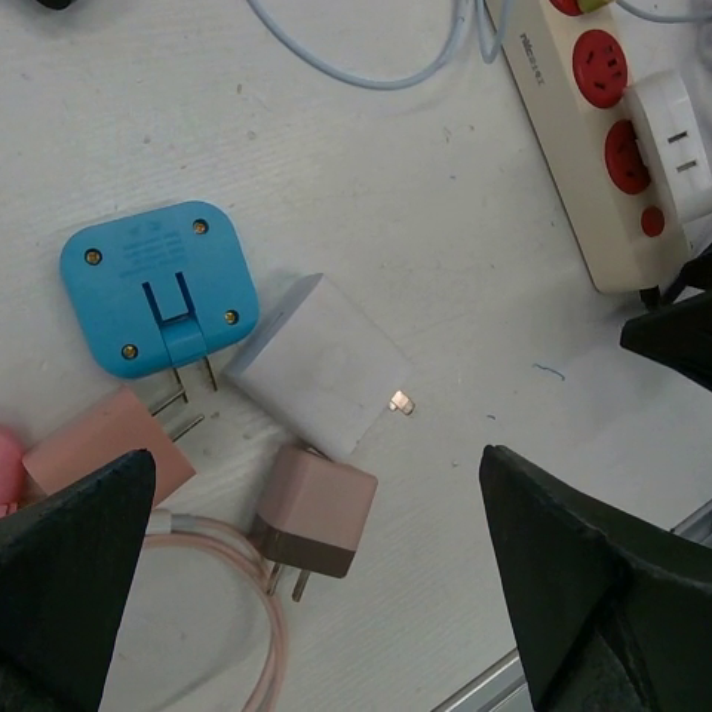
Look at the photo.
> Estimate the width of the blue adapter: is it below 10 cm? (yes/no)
Yes.
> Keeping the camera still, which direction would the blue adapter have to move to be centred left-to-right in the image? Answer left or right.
Right.
